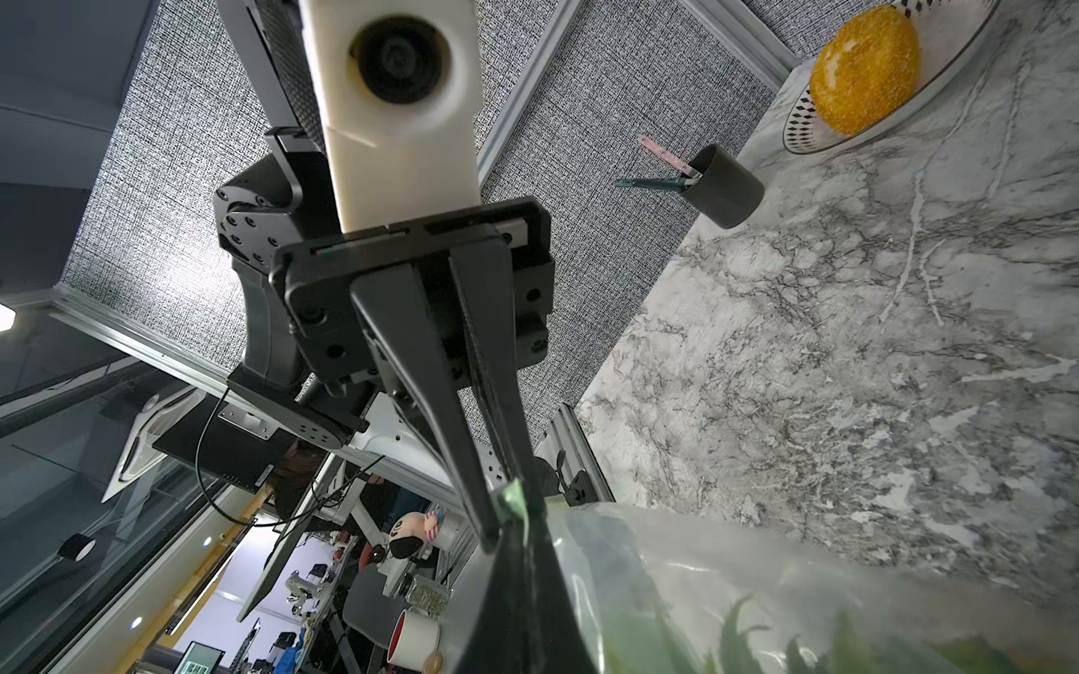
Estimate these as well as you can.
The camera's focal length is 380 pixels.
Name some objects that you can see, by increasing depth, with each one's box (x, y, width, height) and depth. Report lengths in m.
white patterned plate: [783, 0, 216, 154]; 0.399 m
yellow bread bun: [810, 6, 111, 129]; 0.402 m
dark gray cup: [681, 144, 83, 85]; 0.566 m
white bucket: [388, 611, 52, 60]; 0.782 m

